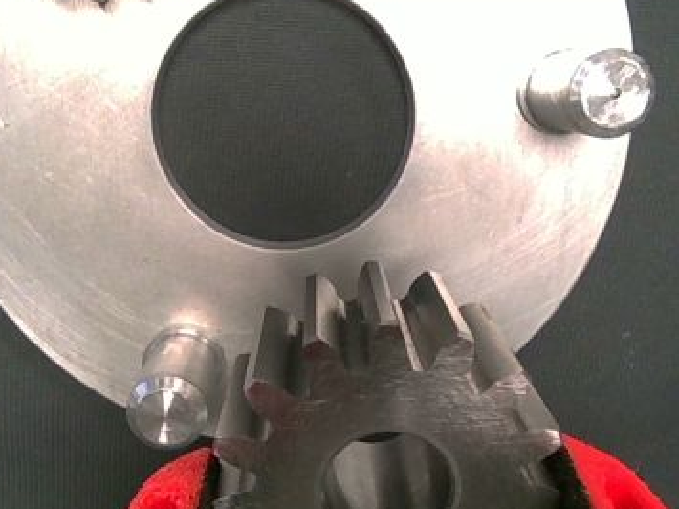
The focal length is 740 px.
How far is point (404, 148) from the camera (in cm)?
14.8
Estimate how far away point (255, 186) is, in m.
0.150
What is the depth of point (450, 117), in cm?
14.2
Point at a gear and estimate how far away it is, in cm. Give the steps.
Position in the image: (393, 393)
Edges: (217, 452), (559, 441)
Size in pixels = √((559 − 217)² + (452 − 441)²) = 342 px
True size ≈ 3.8 cm
Depth = focal length × true size ÷ size in pixels = 740 × 3.8 ÷ 342 = 8.2 cm
